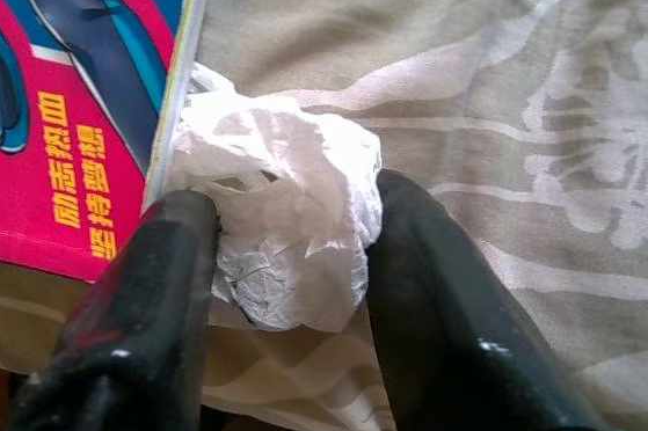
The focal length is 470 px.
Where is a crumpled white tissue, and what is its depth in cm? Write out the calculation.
Position in the image: (284, 162)
Endpoints: (243, 325), (296, 102)
Size in the image = √((296 - 243)² + (325 - 102)²) = 229 px
True size ≈ 5.0 cm
Depth = focal length · true size / size in the image = 470 · 5.0 / 229 = 10.3 cm
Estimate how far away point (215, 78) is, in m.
0.101
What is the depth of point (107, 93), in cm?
10.2
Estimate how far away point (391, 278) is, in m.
0.082
